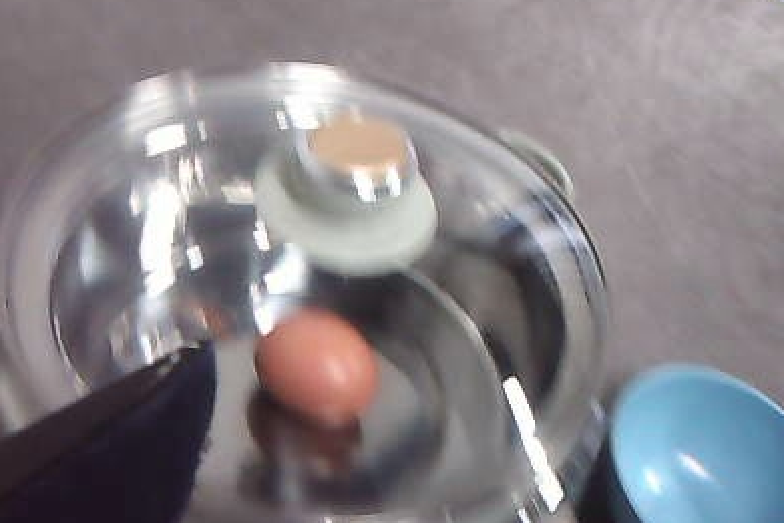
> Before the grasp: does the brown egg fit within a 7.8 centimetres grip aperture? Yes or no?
Yes.
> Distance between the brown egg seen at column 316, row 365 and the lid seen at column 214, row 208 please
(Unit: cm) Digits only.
8.6
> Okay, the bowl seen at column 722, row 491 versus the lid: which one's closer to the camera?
lid
